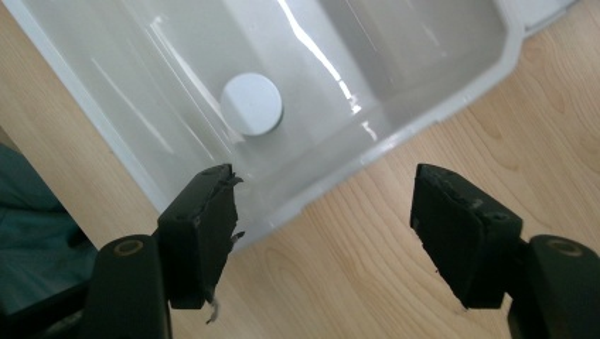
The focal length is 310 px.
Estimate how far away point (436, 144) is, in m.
0.26
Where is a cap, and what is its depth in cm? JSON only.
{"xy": [251, 106], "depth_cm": 20.2}
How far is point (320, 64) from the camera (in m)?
0.25
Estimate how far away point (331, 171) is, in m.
0.14
